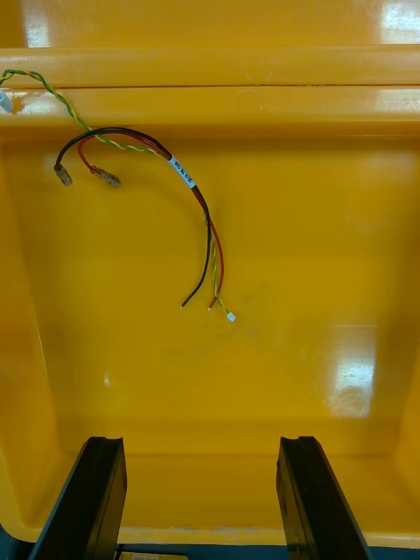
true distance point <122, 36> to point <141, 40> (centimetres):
1
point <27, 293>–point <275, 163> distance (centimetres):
20
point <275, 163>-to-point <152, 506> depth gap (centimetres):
5
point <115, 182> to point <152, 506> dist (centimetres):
25
